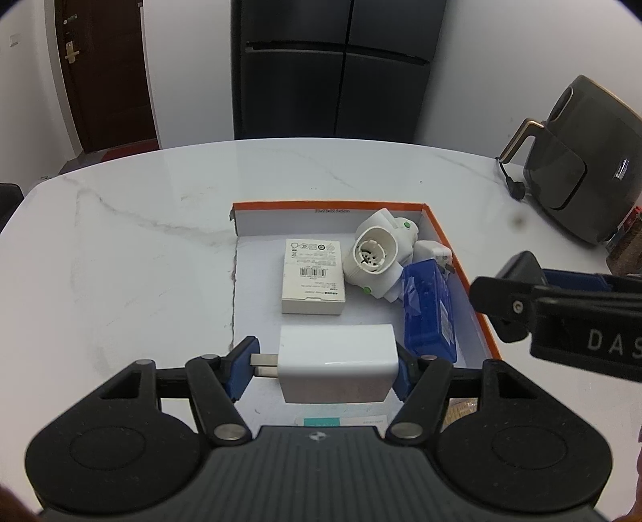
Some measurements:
point (344,106) or point (358,37) nearer camera = Point (358,37).
camera range to point (314,492) = 0.043 m.
lens-to-point (320,28) distance = 0.853 m.
